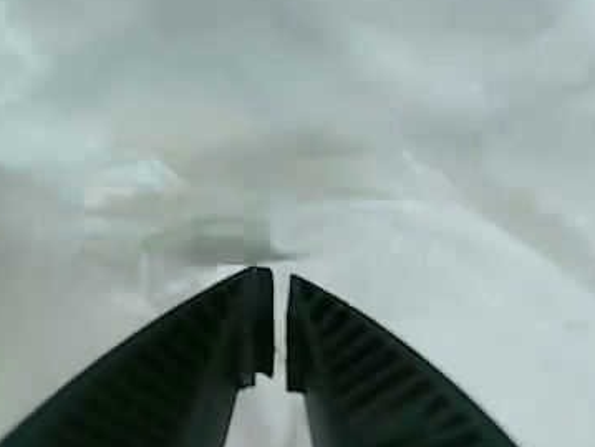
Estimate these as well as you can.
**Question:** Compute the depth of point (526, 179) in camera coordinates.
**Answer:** roughly 16.5 cm

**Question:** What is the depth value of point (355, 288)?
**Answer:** roughly 17.3 cm

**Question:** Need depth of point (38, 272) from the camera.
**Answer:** roughly 17.1 cm

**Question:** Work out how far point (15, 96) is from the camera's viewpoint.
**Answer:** roughly 15.6 cm

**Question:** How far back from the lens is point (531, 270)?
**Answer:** roughly 17.3 cm

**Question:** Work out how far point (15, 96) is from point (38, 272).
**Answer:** roughly 4.0 cm

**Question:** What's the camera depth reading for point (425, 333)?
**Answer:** roughly 17.7 cm

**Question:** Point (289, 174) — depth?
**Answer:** roughly 16.4 cm

